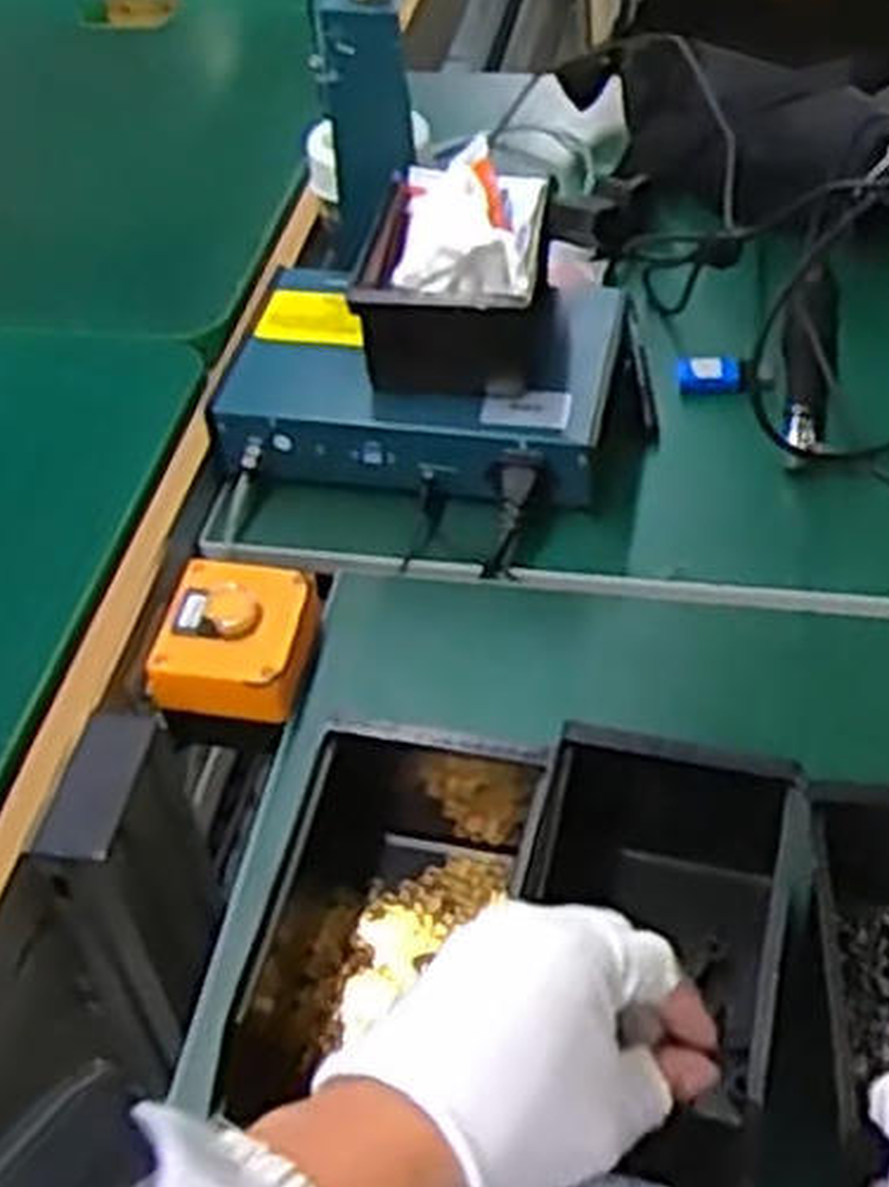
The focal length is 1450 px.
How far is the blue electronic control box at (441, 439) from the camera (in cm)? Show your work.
Endpoints: (214, 396), (613, 396)
Physical size ≈ 24.6 cm
Size in pixels = 613 - 214 = 399 px
Depth = focal length * physical size / size in pixels = 1450 * 24.6 / 399 = 89.4 cm
